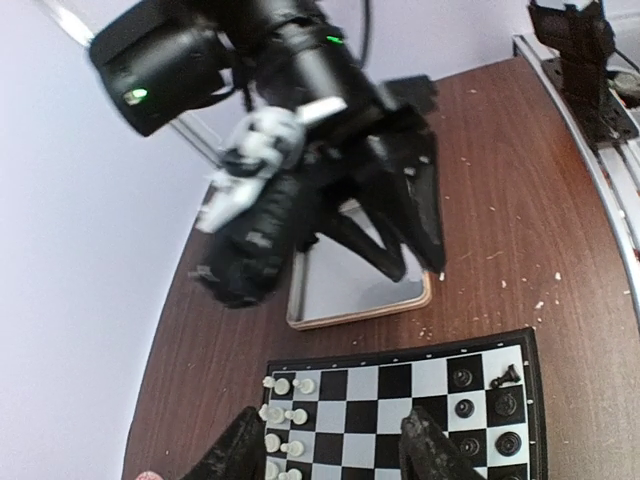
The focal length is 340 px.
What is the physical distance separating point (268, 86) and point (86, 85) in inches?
26.05

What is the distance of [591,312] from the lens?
0.225 metres

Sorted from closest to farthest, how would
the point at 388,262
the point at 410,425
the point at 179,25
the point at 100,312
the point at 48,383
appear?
1. the point at 410,425
2. the point at 179,25
3. the point at 388,262
4. the point at 48,383
5. the point at 100,312

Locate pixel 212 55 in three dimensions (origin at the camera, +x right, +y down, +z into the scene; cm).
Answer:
(-5.9, -9.9, 14.5)

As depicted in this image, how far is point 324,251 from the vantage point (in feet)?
1.432

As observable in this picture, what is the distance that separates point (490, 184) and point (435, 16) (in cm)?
34.5

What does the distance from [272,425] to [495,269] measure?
0.908 feet

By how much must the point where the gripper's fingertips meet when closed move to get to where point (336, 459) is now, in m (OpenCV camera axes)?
(0.006, 0.138, 0.173)

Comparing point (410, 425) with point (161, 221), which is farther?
point (161, 221)

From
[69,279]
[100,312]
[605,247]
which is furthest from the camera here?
[100,312]

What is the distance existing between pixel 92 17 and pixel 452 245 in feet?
2.702

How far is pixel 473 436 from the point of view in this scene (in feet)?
0.719

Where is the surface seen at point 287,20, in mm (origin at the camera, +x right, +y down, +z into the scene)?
(-21, -114, 141)

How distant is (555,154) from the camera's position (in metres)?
0.317

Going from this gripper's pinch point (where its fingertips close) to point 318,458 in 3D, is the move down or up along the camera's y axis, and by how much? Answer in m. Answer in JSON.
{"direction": "down", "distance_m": 0.143}

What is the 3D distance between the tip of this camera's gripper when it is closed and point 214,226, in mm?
71

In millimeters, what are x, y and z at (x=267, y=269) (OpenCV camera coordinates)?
(-19, 6, 105)

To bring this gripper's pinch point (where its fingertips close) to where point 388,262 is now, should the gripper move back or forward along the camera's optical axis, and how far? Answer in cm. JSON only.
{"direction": "forward", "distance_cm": 10.6}

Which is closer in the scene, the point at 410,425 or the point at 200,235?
the point at 410,425

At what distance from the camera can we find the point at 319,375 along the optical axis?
0.324 meters

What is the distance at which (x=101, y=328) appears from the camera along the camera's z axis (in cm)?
50.2

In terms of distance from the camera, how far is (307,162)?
0.525 feet

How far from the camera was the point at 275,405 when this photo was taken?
0.331m

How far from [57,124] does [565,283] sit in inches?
32.03

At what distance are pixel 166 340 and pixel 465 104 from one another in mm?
624

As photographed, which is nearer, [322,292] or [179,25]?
[179,25]

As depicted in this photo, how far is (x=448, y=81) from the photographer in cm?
48.6
